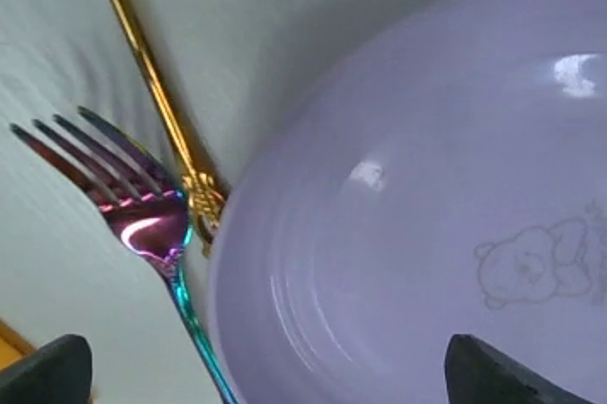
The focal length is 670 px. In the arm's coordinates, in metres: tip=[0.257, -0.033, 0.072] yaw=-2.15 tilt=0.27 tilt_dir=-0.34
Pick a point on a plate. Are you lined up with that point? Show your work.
Plate: pixel (522, 234)
Going straight down, the gripper lands at: (280, 217)
Offset right in the image ≈ 0.072 m
Offset up in the image ≈ -0.008 m
Image right, in the arm's axes = (cos(yaw), sin(yaw)) = (cos(-2.15), sin(-2.15)) = (-0.547, -0.837)
Image up, in the arm's axes = (-sin(yaw), cos(yaw)) = (0.837, -0.547)
Move = offset right × image right + offset up × image up = 0.072 × (-0.547, -0.837) + (-0.008) × (0.837, -0.547) = (-0.046, -0.056) m
New position = tip + move = (0.257, -0.033) + (-0.046, -0.056) = (0.211, -0.089) m
Length of the move = √((-0.046)² + (-0.056)²) = 0.072 m
Lined up (within 0.02 m)? 0.072 ≥ 0.02, so no
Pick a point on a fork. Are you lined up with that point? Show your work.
Fork: pixel (147, 224)
Going straight down, the gripper lands at: (280, 217)
Offset right in the image ≈ -0.041 m
Offset up in the image ≈ -0.007 m
Image right, in the arm's axes = (cos(yaw), sin(yaw)) = (cos(-2.15), sin(-2.15)) = (-0.547, -0.837)
Image up, in the arm's axes = (-sin(yaw), cos(yaw)) = (0.837, -0.547)
Move = offset right × image right + offset up × image up = -0.041 × (-0.547, -0.837) + (-0.007) × (0.837, -0.547) = (0.017, 0.038) m
New position = tip + move = (0.257, -0.033) + (0.017, 0.038) = (0.274, 0.005) m
Length of the move = √(0.017² + 0.038²) = 0.042 m
Lined up (within 0.02 m)? 0.042 ≥ 0.02, so no
